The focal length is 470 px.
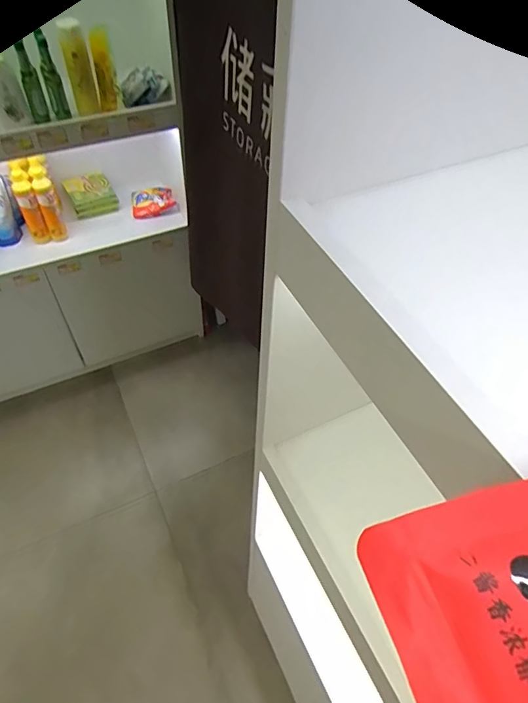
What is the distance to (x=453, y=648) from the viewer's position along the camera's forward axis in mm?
170

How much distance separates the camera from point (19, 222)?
1.330m

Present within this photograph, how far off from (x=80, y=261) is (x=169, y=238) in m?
0.287

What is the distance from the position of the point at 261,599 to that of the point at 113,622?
457 mm

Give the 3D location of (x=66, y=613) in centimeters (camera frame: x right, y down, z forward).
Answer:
(-60.1, 79.8, 143.6)

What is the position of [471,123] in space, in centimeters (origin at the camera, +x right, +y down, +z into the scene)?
(17.6, -19.4, 40.0)

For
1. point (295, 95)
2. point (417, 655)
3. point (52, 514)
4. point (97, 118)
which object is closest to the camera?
point (417, 655)

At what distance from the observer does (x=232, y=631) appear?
4.402 ft

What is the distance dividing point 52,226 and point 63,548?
1011mm

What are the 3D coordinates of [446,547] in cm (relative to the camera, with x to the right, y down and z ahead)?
(7.2, 7.8, 18.7)

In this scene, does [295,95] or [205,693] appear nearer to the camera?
[295,95]

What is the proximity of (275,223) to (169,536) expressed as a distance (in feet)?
4.555

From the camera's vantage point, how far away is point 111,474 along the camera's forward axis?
163.6 cm

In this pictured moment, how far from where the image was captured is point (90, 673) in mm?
1343

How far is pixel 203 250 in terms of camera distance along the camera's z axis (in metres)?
1.517

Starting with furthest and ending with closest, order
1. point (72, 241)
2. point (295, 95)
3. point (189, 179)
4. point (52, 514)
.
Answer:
point (52, 514)
point (72, 241)
point (189, 179)
point (295, 95)

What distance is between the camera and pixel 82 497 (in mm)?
1603

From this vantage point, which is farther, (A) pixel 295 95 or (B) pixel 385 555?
(A) pixel 295 95

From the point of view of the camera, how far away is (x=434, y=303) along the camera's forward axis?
42.4 cm

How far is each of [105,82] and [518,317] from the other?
1.061 meters

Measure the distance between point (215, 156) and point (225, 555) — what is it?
1.153m

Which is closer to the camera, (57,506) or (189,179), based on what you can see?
(189,179)

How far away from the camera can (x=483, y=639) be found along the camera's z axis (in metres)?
0.169
